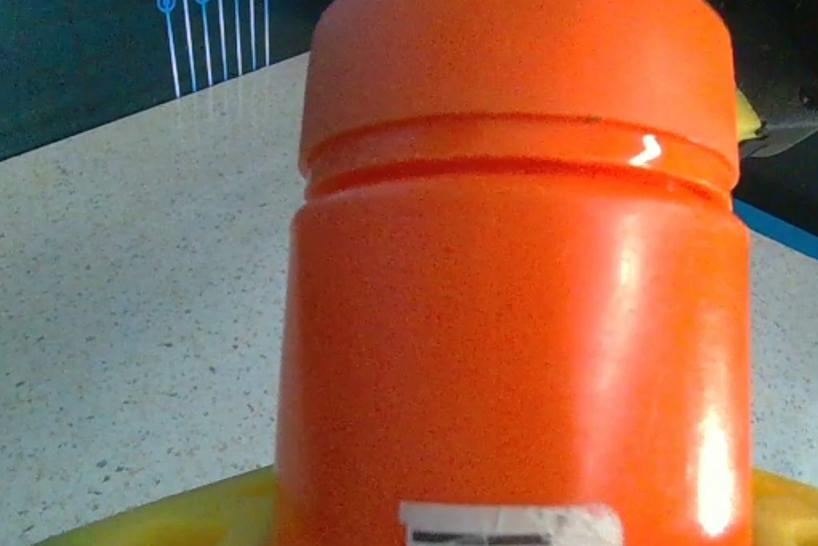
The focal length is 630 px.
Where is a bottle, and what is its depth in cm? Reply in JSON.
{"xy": [519, 345], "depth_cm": 5.1}
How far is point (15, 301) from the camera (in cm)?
36.1
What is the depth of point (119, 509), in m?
0.289
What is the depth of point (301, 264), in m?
0.061
